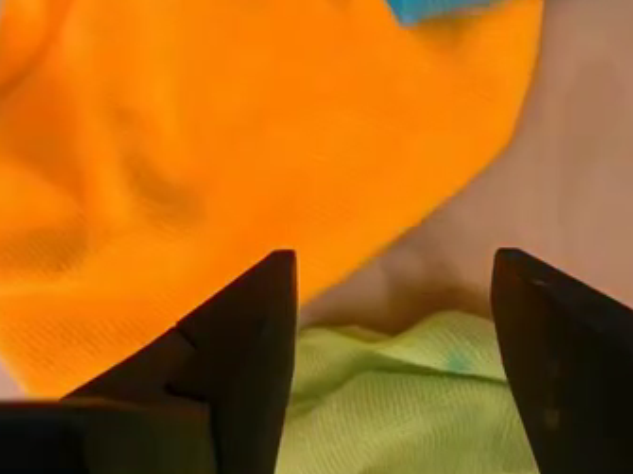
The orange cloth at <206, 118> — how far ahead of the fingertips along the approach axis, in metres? 0.102 metres.
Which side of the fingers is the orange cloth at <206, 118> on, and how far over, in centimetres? 5.3 centimetres left.
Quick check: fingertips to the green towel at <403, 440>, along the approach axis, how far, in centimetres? 6.0 centimetres.
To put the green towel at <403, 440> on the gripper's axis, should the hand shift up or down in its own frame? Down.
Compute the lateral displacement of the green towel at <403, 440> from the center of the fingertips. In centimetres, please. 1.1 centimetres right.
